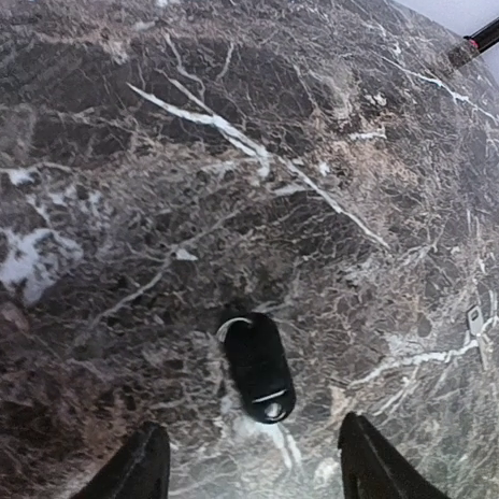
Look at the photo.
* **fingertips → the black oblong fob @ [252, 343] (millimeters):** 60
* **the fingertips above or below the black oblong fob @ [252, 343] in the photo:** below
